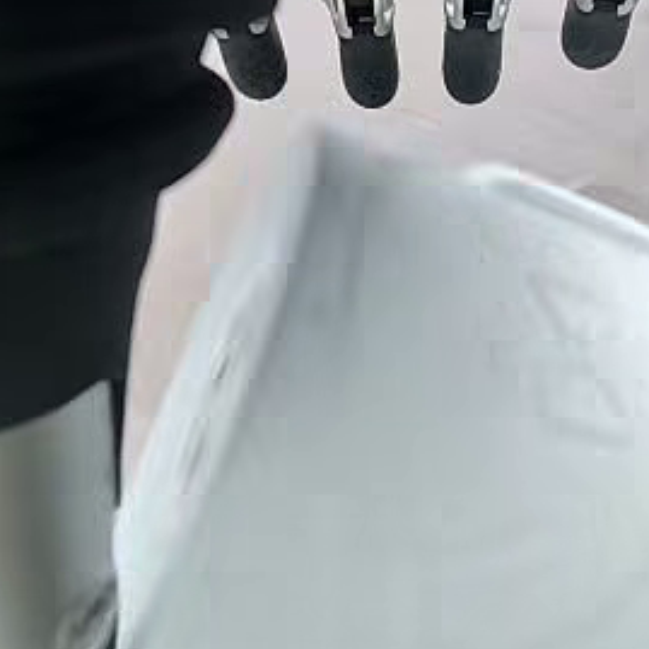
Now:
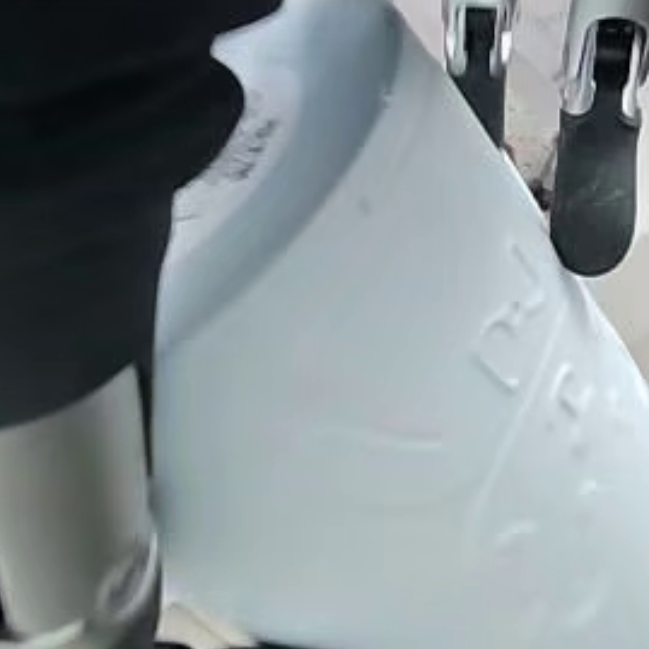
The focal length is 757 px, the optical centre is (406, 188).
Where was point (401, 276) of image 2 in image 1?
out of view
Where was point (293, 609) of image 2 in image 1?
out of view
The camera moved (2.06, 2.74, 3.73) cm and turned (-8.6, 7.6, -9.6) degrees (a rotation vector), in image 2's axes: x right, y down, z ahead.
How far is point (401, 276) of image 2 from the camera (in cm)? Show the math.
In image 1: out of view, so can't triangulate
Estimated depth ≈ 10.2 cm
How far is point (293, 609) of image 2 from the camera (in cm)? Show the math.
In image 1: out of view, so can't triangulate
Estimated depth ≈ 11.3 cm
